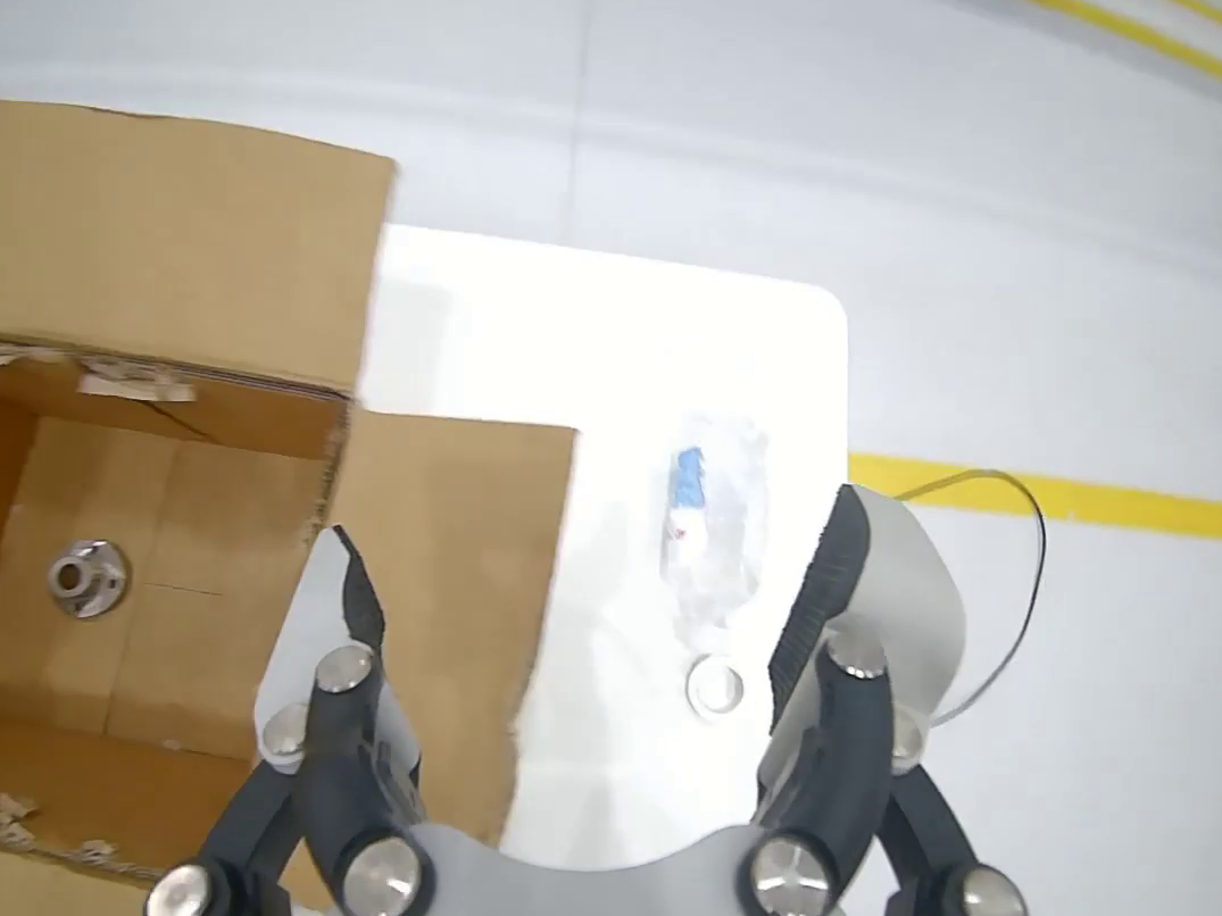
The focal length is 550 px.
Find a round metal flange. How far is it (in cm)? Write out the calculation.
Position in the image: (89, 576)
Opposite edges: (66, 551), (112, 606)
Apparent size = √((112 - 66)² + (606 - 551)²) = 72 px
Real size ≈ 5.0 cm
Distance from the camera = focal length × real size / apparent size = 550 × 5.0 / 72 = 38.2 cm
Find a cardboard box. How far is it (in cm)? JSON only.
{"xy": [134, 306], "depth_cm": 25.6}
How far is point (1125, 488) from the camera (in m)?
1.181
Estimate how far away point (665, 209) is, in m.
1.172
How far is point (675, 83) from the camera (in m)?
1.277
